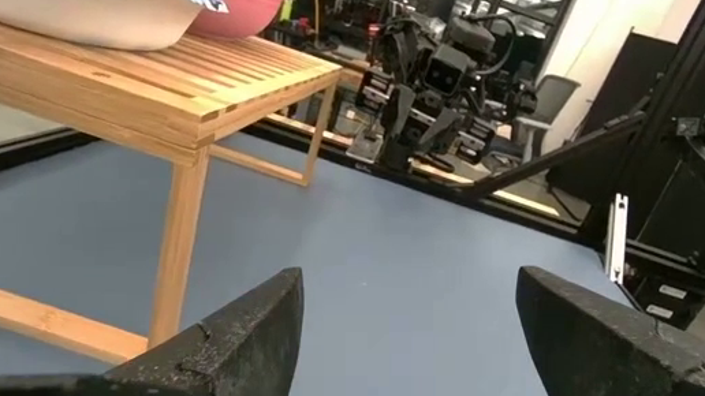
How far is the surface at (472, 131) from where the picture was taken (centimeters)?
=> That's 63.1cm.
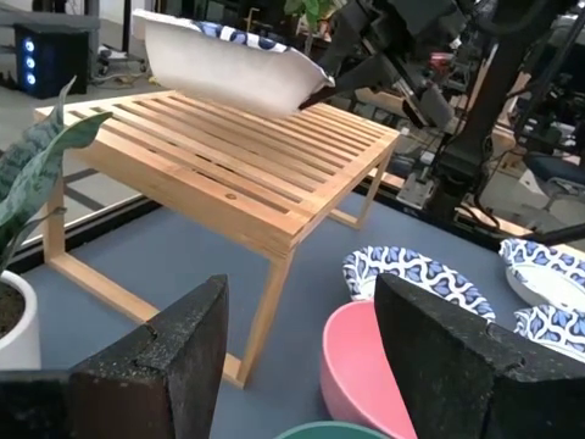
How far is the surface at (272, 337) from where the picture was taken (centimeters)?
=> That's 40.4cm.
